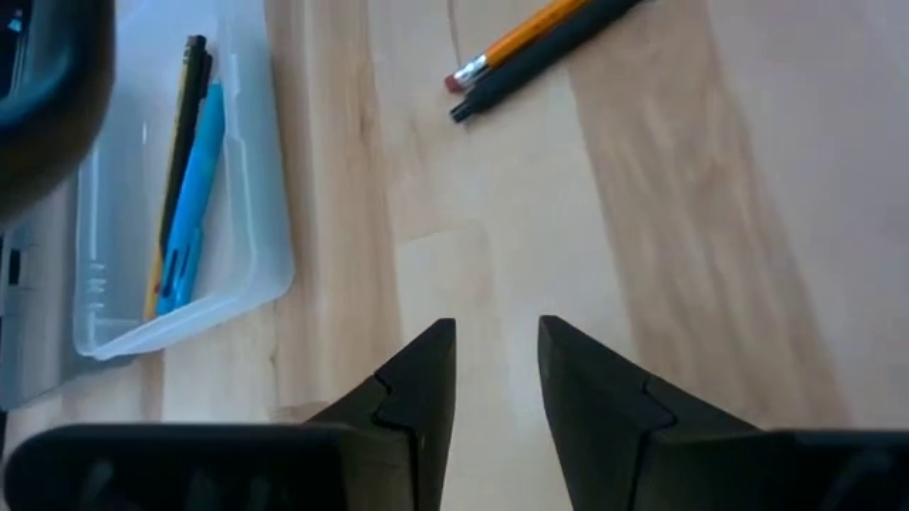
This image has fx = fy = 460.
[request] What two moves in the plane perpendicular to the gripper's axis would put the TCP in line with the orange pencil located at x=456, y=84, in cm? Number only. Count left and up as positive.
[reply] 1.1, 5.9
